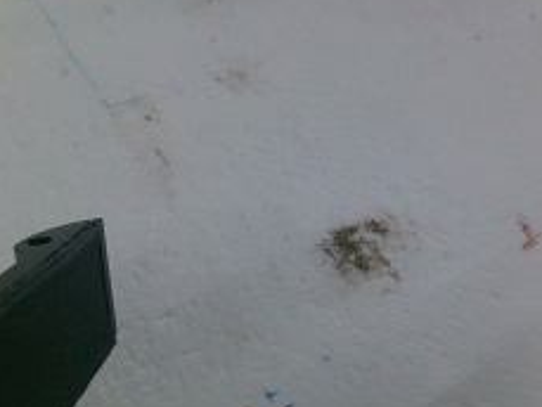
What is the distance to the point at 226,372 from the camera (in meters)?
0.12

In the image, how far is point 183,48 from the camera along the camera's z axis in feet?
0.59

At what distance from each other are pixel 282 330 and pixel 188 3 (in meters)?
0.13

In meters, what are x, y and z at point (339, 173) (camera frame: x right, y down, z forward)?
(0.022, -0.009, 0.160)

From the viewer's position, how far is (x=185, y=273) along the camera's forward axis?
5.33 inches

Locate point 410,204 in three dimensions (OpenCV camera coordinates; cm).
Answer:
(4.3, 0.0, 15.7)

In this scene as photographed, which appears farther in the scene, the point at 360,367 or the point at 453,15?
the point at 453,15

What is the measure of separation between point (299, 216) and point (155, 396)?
0.06 metres

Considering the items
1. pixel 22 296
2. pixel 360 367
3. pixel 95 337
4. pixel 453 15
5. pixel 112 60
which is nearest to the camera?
pixel 22 296

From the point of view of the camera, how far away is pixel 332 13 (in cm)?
20.4

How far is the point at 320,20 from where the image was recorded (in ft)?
0.66

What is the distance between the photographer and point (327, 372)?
12.5cm

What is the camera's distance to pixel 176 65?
17.7cm

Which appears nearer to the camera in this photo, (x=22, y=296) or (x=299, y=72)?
(x=22, y=296)

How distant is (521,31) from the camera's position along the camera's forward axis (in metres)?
0.21

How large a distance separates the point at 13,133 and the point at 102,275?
84 mm

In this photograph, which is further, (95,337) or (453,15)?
(453,15)

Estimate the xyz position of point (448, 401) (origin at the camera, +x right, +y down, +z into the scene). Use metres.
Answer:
(0.045, 0.050, 0.125)

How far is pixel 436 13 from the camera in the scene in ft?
0.70

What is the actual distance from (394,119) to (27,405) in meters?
0.14

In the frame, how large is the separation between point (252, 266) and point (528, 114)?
123mm

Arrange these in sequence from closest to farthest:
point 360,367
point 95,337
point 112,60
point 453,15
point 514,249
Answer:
point 95,337
point 360,367
point 514,249
point 112,60
point 453,15

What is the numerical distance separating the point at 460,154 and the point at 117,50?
0.396 feet
